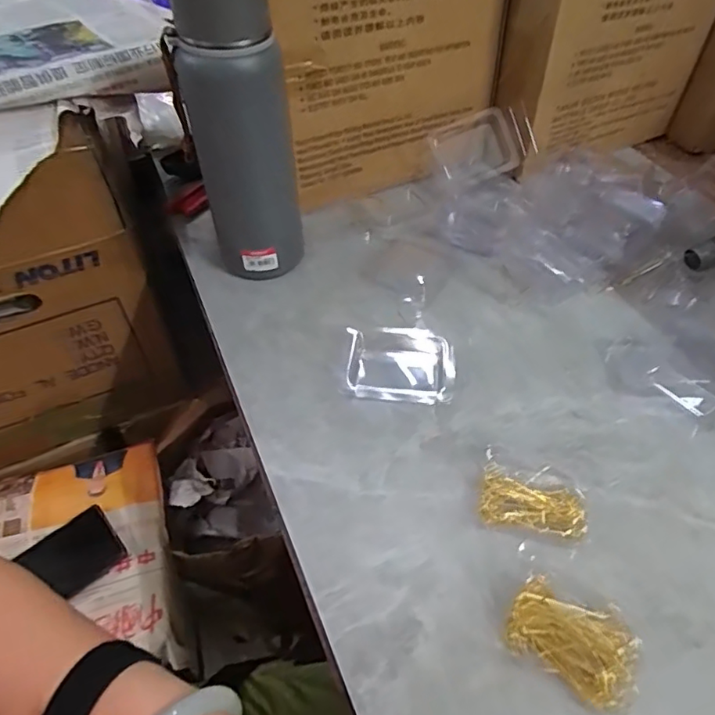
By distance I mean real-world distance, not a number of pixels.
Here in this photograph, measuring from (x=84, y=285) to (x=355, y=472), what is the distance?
0.422 meters

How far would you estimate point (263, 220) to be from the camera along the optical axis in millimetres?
553

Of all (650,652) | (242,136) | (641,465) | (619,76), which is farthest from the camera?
(619,76)

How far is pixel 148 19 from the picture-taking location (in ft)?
1.955

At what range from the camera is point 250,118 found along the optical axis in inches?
17.78

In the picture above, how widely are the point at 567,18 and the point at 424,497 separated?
484 mm

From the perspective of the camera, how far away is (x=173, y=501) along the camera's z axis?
695mm

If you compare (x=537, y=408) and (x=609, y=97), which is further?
(x=609, y=97)

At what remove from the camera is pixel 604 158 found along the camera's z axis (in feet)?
2.287

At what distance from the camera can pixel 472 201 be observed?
608mm

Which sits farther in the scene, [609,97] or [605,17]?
[609,97]

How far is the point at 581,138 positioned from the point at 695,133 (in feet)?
0.650

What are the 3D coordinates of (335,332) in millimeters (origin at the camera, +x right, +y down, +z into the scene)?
(-18, -26, 498)

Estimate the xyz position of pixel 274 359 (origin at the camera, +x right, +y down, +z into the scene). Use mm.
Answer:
(-69, -1, 484)

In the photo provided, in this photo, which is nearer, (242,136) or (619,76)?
(242,136)

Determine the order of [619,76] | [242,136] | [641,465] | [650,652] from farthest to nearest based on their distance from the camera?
1. [619,76]
2. [242,136]
3. [641,465]
4. [650,652]

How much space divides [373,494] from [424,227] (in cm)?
31.5

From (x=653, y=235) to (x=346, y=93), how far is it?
1.180 ft

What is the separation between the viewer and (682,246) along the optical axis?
1.819 ft

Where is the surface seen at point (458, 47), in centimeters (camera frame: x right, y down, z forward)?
(11.1, -33.9, 55.6)

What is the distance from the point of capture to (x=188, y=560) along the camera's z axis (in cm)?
67.1

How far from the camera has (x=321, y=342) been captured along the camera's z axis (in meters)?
0.492

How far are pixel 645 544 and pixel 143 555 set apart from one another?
1.733 feet
